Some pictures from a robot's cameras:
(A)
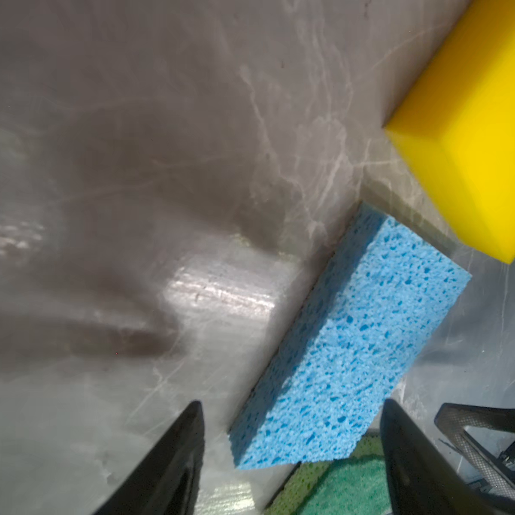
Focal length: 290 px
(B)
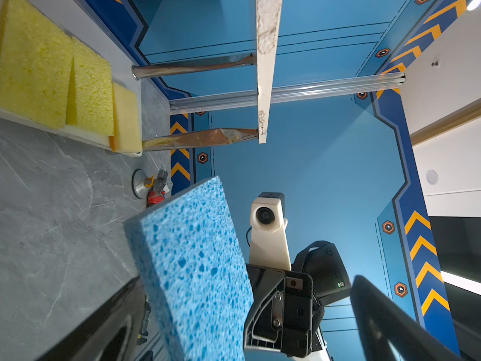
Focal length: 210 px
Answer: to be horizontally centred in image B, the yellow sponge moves right.
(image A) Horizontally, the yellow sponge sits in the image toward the right.
